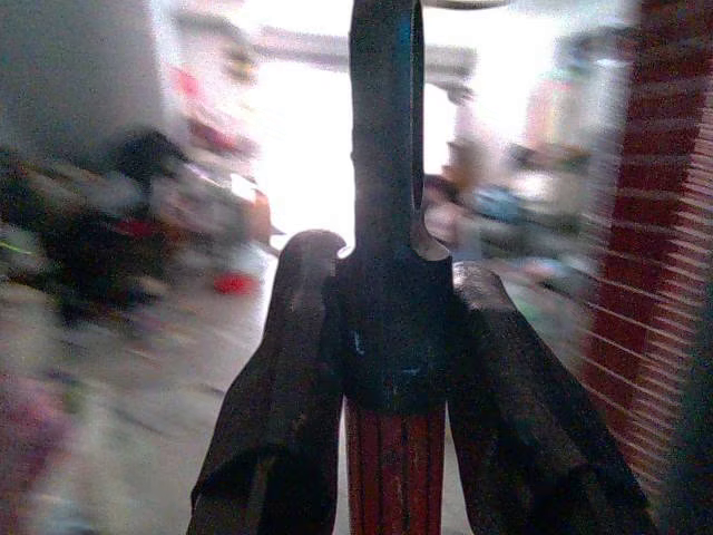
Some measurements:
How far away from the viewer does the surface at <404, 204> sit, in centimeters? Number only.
7.7
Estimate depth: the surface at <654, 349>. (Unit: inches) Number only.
29.5
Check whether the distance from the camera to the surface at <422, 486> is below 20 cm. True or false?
True
